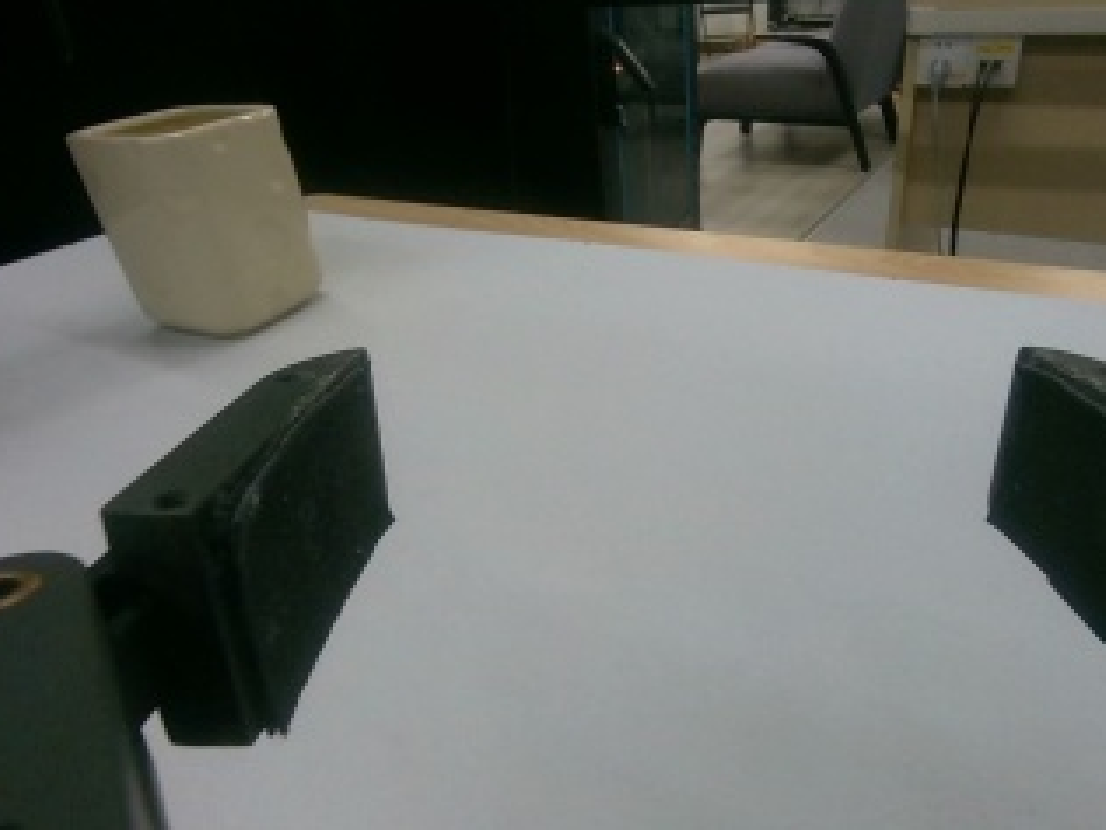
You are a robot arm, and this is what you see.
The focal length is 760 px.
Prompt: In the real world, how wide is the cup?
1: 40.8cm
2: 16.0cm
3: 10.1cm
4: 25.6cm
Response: 3

